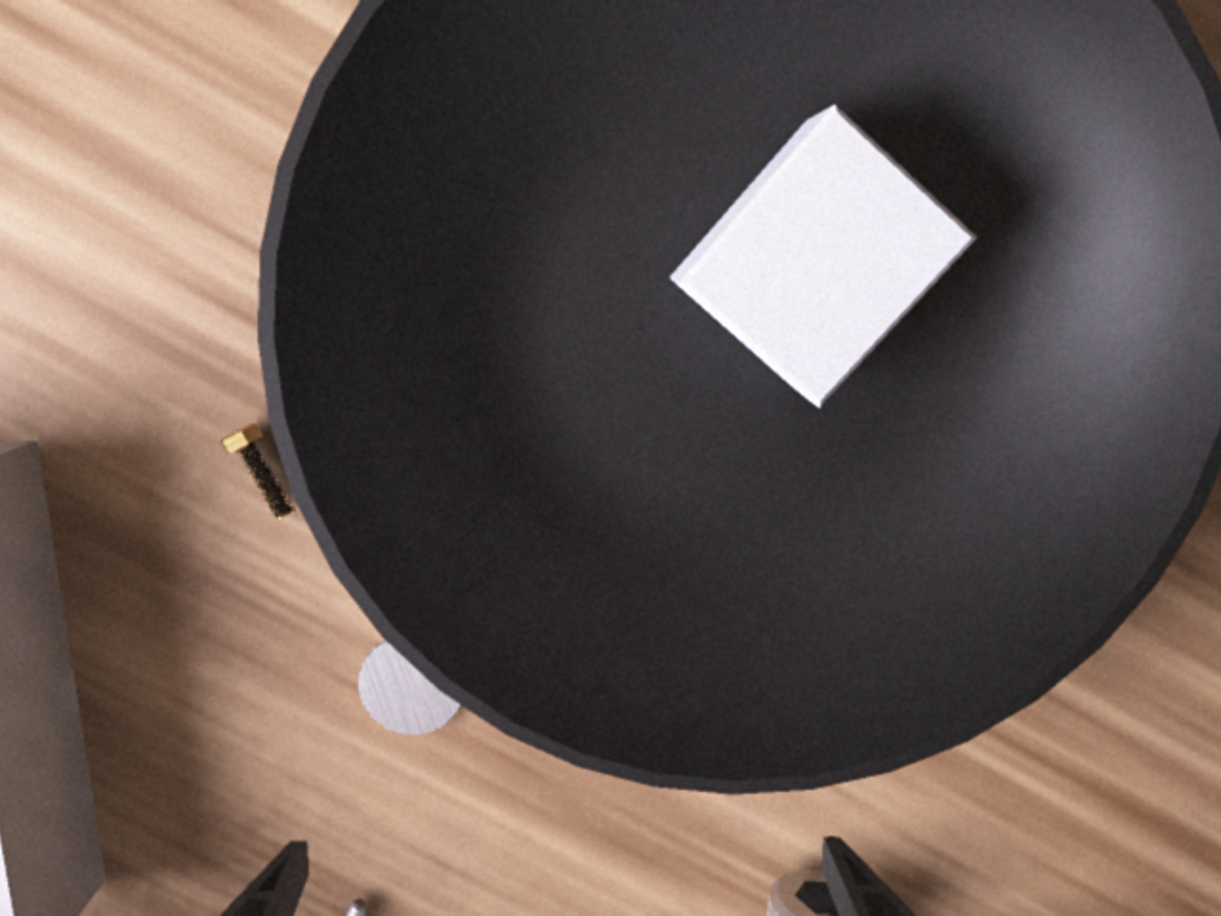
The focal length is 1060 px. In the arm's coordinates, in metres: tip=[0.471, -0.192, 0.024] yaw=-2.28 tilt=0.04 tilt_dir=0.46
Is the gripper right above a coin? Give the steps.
Coin: at (401, 693)
Spot straight below the gripper: (571, 761)
Gap right in the picture ≈ -0.040 m
Gap up in the picture ≈ -0.001 m
Picture right, in the arm's axes = (cos(yaw), sin(yaw)) = (cos(-2.28), sin(-2.28)) = (-0.651, -0.759)
Picture up, in the arm's axes = (-sin(yaw), cos(yaw)) = (0.759, -0.651)
Move = gap right × picture right + gap up × picture up = -0.040 × (-0.651, -0.759) + (-0.001) × (0.759, -0.651) = (0.025, 0.031) m
Goal = tip + move = (0.471, -0.192) + (0.025, 0.031) = (0.496, -0.161) m
Length of the move = √(0.025² + 0.031²) = 0.040 m
Lined up (within 0.02 m)? 0.040 ≥ 0.02, so no
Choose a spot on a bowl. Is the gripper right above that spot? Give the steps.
Bowl: at (668, 462)
Spot straight below the gripper: (571, 761)
Gap right in the picture ≈ 0.020 m
Gap up in the picture ≈ 0.053 m
Picture right, in the arm's axes = (cos(yaw), sin(yaw)) = (cos(-2.28), sin(-2.28)) = (-0.651, -0.759)
Picture up, in the arm's axes = (-sin(yaw), cos(yaw)) = (0.759, -0.651)
Move = gap right × picture right + gap up × picture up = 0.020 × (-0.651, -0.759) + 0.053 × (0.759, -0.651) = (0.027, -0.050) m
Goal = tip + move = (0.471, -0.192) + (0.027, -0.050) = (0.498, -0.242) m
Length of the move = √(0.027² + (-0.050)²) = 0.057 m
Lined up (within 0.02 m)? 0.057 ≥ 0.02, so no
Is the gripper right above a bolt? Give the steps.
Bolt: at (258, 468)
Spot straight below the gripper: (571, 761)
Gap right in the picture ≈ -0.068 m
Gap up in the picture ≈ 0.052 m
Picture right, in the arm's axes = (cos(yaw), sin(yaw)) = (cos(-2.28), sin(-2.28)) = (-0.651, -0.759)
Picture up, in the arm's axes = (-sin(yaw), cos(yaw)) = (0.759, -0.651)
Move = gap right × picture right + gap up × picture up = -0.068 × (-0.651, -0.759) + 0.052 × (0.759, -0.651) = (0.084, 0.018) m
Goal = tip + move = (0.471, -0.192) + (0.084, 0.018) = (0.555, -0.174) m
Length of the move = √(0.084² + 0.018²) = 0.086 m
Lined up (within 0.02 m)? 0.086 ≥ 0.02, so no
